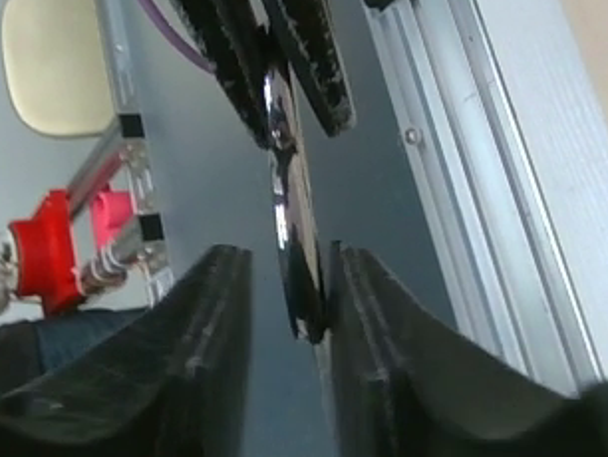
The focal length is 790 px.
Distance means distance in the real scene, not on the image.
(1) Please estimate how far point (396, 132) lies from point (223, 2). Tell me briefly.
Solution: Roughly 15.9 inches in a straight line.
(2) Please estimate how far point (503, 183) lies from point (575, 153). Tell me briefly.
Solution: Roughly 2.0 inches in a straight line.
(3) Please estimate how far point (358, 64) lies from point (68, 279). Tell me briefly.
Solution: Roughly 28.8 inches in a straight line.
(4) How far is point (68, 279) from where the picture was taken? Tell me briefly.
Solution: The camera is 44.3 inches from point (68, 279).
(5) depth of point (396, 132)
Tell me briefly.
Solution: About 19.5 inches.
